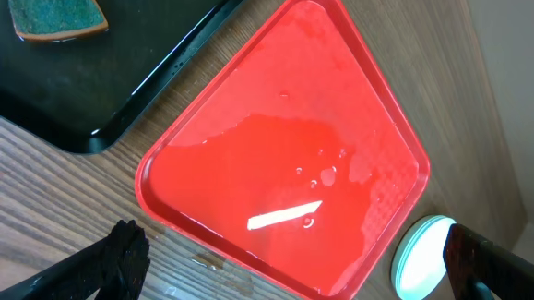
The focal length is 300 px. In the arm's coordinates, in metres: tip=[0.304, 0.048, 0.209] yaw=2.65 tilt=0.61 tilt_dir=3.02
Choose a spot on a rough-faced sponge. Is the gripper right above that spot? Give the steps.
Rough-faced sponge: pixel (51, 5)
Where the gripper would land: (163, 119)
Offset right in the picture ≈ -0.067 m
Offset up in the picture ≈ 0.089 m
Picture right, in the arm's axes = (cos(yaw), sin(yaw)) = (cos(2.65), sin(2.65)) = (-0.882, 0.472)
Picture up, in the arm's axes = (-sin(yaw), cos(yaw)) = (-0.472, -0.882)
Move = offset right × picture right + offset up × picture up = -0.067 × (-0.882, 0.472) + 0.089 × (-0.472, -0.882) = (0.017, -0.110) m
Target = tip + move = (0.304, 0.048) + (0.017, -0.110) = (0.321, -0.062) m
Distance to move = √(0.017² + (-0.110)²) = 0.111 m
Lined up (within 0.02 m)? 0.111 ≥ 0.02, so no
